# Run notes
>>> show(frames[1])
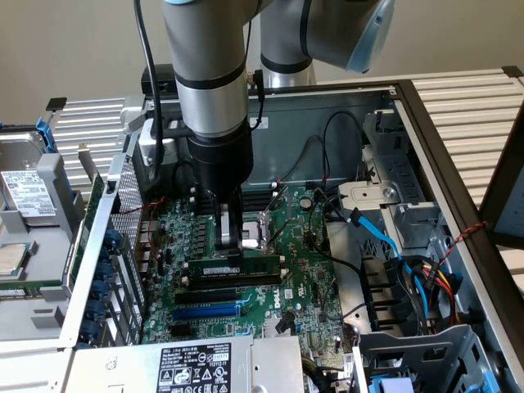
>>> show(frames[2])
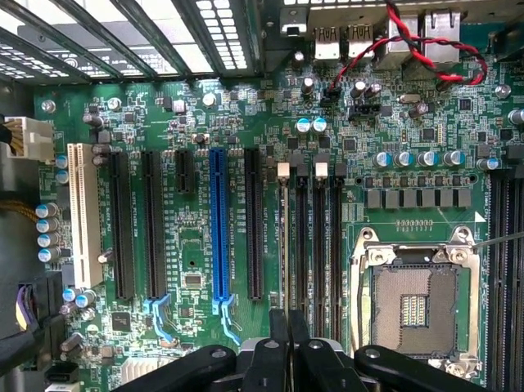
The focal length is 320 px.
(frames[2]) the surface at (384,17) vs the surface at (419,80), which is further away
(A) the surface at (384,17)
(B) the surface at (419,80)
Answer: B
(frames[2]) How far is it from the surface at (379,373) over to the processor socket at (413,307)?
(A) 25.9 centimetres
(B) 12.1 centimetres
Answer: B
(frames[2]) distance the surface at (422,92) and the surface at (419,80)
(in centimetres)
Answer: 0.7 centimetres
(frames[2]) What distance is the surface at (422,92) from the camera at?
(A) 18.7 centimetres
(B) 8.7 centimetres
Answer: A
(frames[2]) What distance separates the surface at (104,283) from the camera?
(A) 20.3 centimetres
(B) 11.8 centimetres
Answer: A
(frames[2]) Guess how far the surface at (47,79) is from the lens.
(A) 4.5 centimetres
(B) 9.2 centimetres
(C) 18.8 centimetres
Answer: C
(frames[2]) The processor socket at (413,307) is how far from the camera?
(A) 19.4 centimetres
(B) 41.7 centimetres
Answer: A
